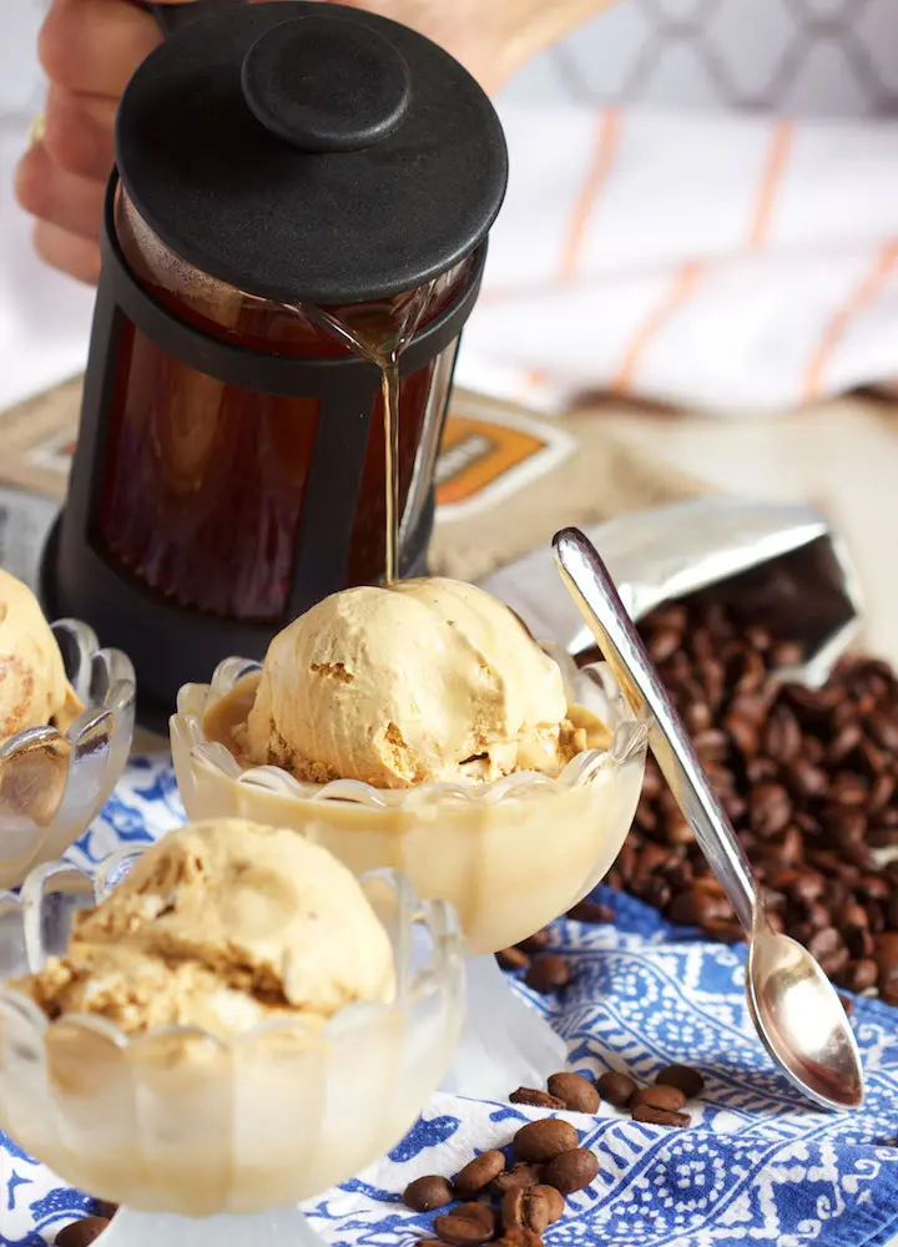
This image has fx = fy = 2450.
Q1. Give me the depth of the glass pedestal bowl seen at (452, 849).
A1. 0.526 m.

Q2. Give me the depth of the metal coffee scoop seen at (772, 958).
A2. 0.578 m.

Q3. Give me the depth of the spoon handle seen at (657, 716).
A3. 0.560 m.

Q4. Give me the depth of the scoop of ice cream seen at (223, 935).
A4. 0.453 m.

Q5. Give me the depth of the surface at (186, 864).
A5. 0.462 m.

